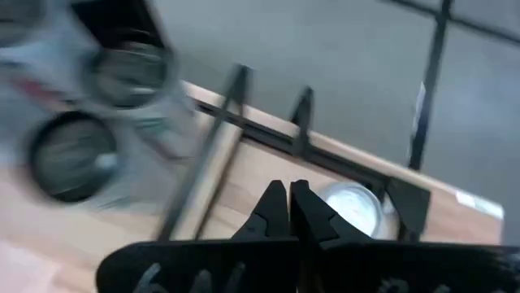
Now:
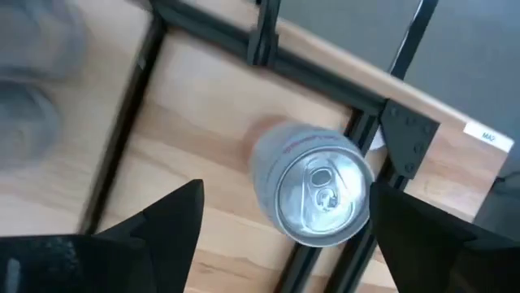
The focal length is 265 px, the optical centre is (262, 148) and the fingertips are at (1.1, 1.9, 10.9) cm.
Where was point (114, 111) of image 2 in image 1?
[213, 184]
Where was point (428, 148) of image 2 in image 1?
[429, 211]
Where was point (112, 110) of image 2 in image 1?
[213, 183]
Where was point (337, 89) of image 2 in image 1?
[353, 171]
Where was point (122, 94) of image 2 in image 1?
[219, 174]
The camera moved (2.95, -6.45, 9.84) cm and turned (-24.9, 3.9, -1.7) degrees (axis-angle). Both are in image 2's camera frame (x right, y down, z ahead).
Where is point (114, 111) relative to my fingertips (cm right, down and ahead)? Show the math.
In image 1: (213, 184)
Lens distortion: small
With the camera's turn undone = (213, 184) rotated by (24.9, -3.9, 1.7) degrees = (192, 64)
Parallax in x = 192 − 114 = 78 px
Pixels from centre = 192 − 262 = -70 px
Depth = (focal length × move right − pixels from centre × move ahead) / parallax = (265 × 2.95 − (-70) × 9.84) / 78 = (781.75 − (-688.8)) / 78 = 1470.55 / 78 = 18.9 cm
Right of the camera ≈ -10.8 cm
Down from the camera ≈ -2.7 cm
Offset = (right, down, depth) − fingertips = (-10.8, -2.7, 18.9) − (1.1, 1.9, 10.9) = (-11.9, -4.6, 8.0) cm
Between the fingers? no
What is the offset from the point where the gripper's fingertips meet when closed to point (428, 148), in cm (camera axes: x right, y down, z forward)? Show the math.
In image 1: (429, 211)
Lens distortion: small
With the camera's turn undone = (429, 211) rotated by (24.9, -3.9, 1.7) degrees = (403, 98)
Parallax in y = 98 − 148 = -50 px
Pixels from centre = 98 − 148 = -50 px
Depth = (focal length × move down − pixels from centre × move ahead) / parallax = (265 × (-6.45) − (-50) × 9.84) / (-50) = (-1709.25 − (-492)) / (-50) = -1217.25 / (-50) = 24.3 cm
Right of the camera ≈ 15.4 cm
Down from the camera ≈ 0.0 cm
Offset = (right, down, depth) − fingertips = (15.4, 0.0, 24.3) − (1.1, 1.9, 10.9) = (14.3, -1.9, 13.4) cm
Between the fingers? no
